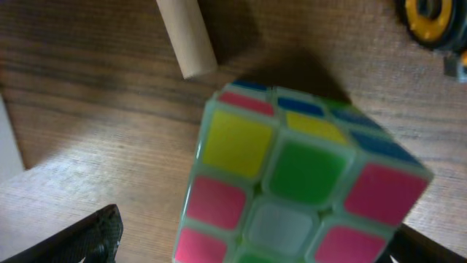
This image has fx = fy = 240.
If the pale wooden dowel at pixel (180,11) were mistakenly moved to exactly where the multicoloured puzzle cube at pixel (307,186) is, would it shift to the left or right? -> right
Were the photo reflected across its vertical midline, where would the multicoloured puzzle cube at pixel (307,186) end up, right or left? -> left
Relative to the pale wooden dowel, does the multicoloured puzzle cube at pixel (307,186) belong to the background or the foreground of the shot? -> the foreground
